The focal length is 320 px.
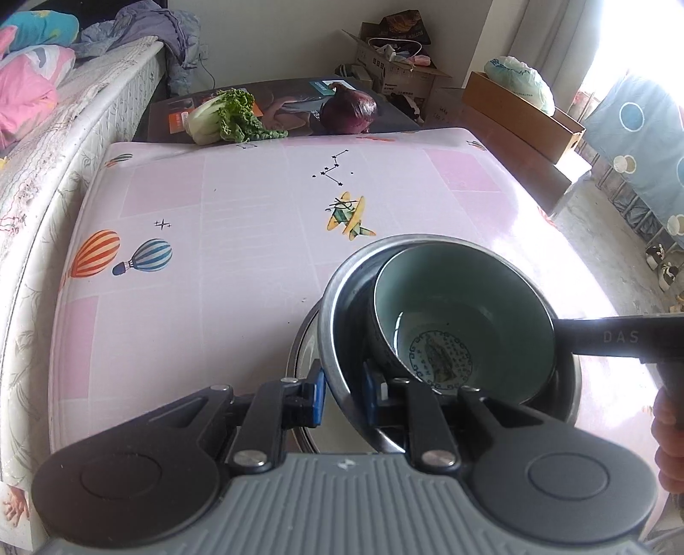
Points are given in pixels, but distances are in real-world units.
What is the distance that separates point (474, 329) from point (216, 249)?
229 millimetres

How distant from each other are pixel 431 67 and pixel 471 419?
66.51 inches

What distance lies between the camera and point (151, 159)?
356 mm

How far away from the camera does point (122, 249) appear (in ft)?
0.861

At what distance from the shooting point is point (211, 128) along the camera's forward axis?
420mm

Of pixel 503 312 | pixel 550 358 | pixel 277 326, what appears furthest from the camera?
pixel 277 326

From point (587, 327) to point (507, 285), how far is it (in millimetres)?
65

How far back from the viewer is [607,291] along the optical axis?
109.3 cm

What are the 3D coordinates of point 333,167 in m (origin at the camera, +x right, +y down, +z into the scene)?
(-0.014, -0.156, 0.376)

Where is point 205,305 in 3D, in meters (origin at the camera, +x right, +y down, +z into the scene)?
(-0.115, 0.010, 0.246)

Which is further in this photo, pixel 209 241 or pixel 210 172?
pixel 210 172

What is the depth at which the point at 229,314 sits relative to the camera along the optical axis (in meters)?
0.245

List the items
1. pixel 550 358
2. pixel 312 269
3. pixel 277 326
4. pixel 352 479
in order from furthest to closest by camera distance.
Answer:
1. pixel 312 269
2. pixel 277 326
3. pixel 550 358
4. pixel 352 479

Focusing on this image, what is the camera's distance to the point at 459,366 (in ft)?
0.620

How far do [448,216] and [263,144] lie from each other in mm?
260

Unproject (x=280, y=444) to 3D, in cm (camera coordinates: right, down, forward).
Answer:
(-1.5, 3.5, 6.8)

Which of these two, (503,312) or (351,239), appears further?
(351,239)

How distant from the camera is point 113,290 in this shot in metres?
0.235

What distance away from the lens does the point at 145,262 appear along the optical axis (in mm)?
258

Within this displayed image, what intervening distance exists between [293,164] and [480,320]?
289 millimetres

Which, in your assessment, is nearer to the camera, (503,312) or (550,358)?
(550,358)

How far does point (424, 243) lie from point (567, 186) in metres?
0.851

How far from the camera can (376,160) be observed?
1.316 feet
